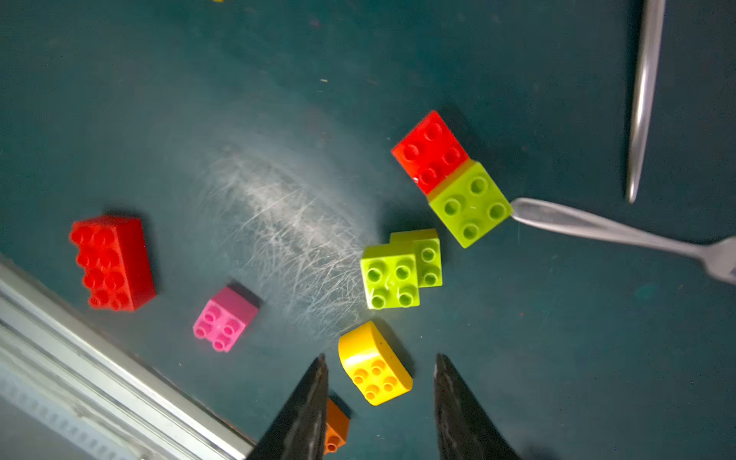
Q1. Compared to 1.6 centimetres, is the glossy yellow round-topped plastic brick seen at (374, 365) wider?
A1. yes

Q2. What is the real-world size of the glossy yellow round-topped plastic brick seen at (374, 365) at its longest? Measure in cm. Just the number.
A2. 5.9

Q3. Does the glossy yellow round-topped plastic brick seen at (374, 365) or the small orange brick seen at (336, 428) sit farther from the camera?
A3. small orange brick

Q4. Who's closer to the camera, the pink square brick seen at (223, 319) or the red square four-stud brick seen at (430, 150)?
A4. red square four-stud brick

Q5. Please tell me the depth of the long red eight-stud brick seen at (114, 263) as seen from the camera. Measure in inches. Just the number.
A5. 7.2

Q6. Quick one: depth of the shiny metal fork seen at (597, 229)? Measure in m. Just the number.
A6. 0.164

